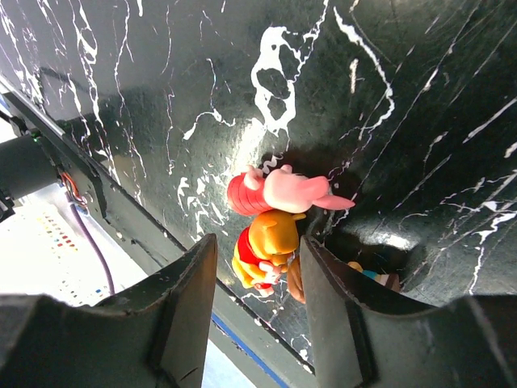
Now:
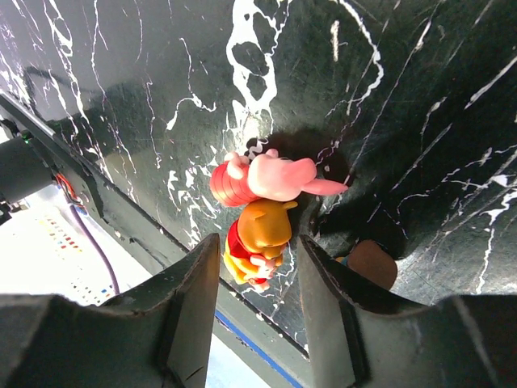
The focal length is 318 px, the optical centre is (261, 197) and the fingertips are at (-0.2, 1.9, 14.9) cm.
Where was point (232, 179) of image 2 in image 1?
[248, 190]
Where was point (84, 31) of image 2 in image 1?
[111, 43]
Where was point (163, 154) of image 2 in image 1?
[177, 162]
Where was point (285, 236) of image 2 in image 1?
[293, 245]
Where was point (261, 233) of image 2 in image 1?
[271, 241]
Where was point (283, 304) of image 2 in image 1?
[283, 310]
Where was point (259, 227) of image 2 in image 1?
[270, 235]
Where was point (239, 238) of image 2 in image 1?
[249, 244]
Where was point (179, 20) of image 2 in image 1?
[208, 43]
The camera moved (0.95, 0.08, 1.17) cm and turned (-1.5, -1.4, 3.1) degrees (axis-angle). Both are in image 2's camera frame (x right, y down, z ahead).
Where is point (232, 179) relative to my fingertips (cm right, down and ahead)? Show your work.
In image 1: (248, 190)
Lens distortion: small
Without the rotation = (248, 190) rotated by (1.5, 1.4, -3.1) degrees = (255, 182)
Parallax in x = 255 - 232 = 23 px
Pixels from centre = 255 - 261 = -6 px
Depth = (focal length * move right - pixels from centre * move ahead) / parallax = (318 * 0.95 - (-6) * 1.17) / 23 = (302.1 - (-7.02)) / 23 = 309.12 / 23 = 13.4 cm
Right of the camera = (x - centre x) * depth / focal length = (232 - 261) * 13.4 / 318 = -1.2 cm
Down from the camera = (y - centre y) * depth / focal length = (179 - 197) * 13.4 / 318 = -0.8 cm
From the fingertips = (right, down, depth) - fingertips = (-1.2, -0.8, 13.4) - (-0.2, 1.9, 14.9) = (-1.0, -2.7, -1.5) cm
Is that point where the fingertips would close? no
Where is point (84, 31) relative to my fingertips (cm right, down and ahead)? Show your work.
In image 1: (111, 43)
Lens distortion: small
Without the rotation = (111, 43) rotated by (1.5, 1.4, -3.1) degrees = (110, 43)
Parallax in x = 110 - 84 = 26 px
Pixels from centre = 110 - 261 = -151 px
Depth = (focal length * move right - pixels from centre * move ahead) / parallax = (318 * 0.95 - (-151) * 1.17) / 26 = (302.1 - (-176.67)) / 26 = 478.77 / 26 = 18.4 cm
Right of the camera ~ -10.4 cm
Down from the camera ~ -9.7 cm
From the fingertips = (right, down, depth) - fingertips = (-10.4, -9.7, 18.4) - (-0.2, 1.9, 14.9) = (-10.2, -11.6, 3.5) cm
Is that point where the fingertips would close? no
